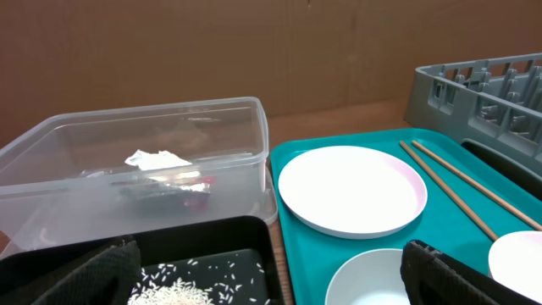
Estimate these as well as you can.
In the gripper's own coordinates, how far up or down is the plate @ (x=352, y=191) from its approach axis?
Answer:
down 13.7cm
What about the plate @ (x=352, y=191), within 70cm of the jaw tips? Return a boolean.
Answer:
true
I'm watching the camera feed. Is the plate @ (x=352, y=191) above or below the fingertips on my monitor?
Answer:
above
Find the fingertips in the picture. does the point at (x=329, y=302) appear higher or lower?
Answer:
lower
